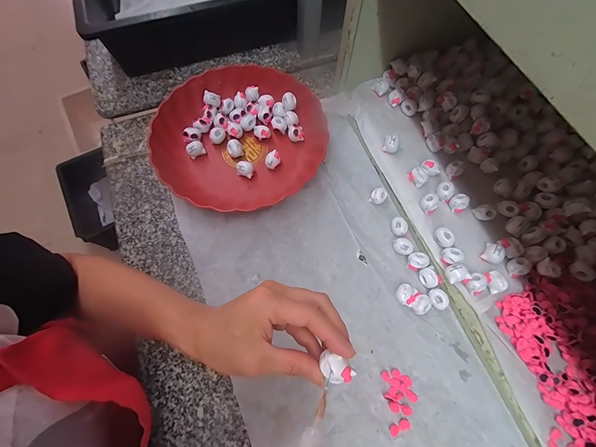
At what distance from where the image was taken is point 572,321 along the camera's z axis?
304 mm

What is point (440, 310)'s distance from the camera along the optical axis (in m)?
0.33

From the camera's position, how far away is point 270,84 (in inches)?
16.80

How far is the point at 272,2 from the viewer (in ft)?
1.36

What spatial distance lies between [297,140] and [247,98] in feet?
0.36

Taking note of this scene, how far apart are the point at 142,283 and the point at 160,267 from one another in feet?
0.25

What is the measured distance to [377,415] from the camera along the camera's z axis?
0.977 feet

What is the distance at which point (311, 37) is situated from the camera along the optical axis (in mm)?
458

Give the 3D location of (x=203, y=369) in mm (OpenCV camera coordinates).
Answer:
(-112, 172, 312)

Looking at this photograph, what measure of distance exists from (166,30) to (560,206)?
24.26 inches

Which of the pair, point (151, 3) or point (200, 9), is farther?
point (151, 3)

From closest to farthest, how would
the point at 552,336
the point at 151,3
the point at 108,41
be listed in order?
the point at 552,336, the point at 108,41, the point at 151,3

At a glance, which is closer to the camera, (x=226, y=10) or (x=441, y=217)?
(x=441, y=217)

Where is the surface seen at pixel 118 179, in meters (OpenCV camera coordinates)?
(-0.273, -0.067, 0.403)

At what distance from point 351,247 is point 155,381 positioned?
0.944 feet

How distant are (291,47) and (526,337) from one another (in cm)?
57.0

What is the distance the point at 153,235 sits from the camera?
0.37 m

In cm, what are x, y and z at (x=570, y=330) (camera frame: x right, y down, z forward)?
(31.0, 12.2, 30.2)

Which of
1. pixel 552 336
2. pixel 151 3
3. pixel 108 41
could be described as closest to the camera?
pixel 552 336

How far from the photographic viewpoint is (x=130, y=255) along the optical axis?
1.183 feet

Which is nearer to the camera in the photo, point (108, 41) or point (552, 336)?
point (552, 336)

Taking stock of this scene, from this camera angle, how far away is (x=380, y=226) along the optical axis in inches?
15.04

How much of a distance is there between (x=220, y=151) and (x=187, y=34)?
196 millimetres
